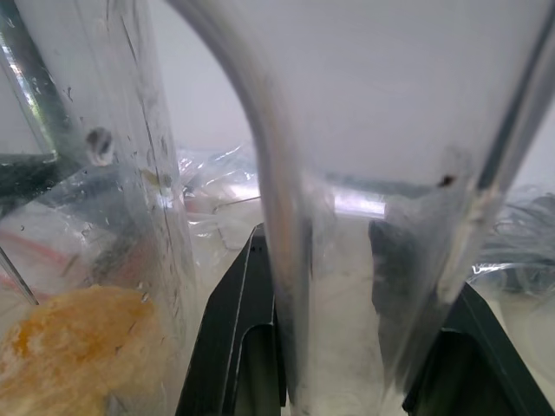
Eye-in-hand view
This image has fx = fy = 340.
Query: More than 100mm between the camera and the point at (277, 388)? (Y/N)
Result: N
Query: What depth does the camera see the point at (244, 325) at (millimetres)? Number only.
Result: 60
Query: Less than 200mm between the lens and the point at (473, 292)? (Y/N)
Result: Y
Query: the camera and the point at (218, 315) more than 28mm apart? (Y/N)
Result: Y
